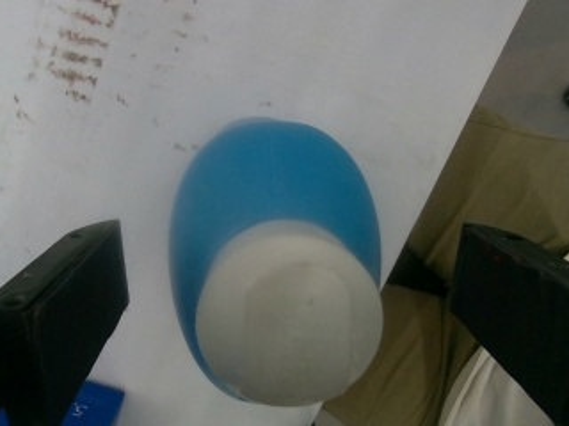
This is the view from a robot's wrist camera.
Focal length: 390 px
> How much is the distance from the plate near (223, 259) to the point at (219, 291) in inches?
plate not visible
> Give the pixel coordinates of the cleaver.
not visible
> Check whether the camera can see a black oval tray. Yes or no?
no
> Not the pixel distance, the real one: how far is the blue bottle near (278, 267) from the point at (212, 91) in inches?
~7.7 inches
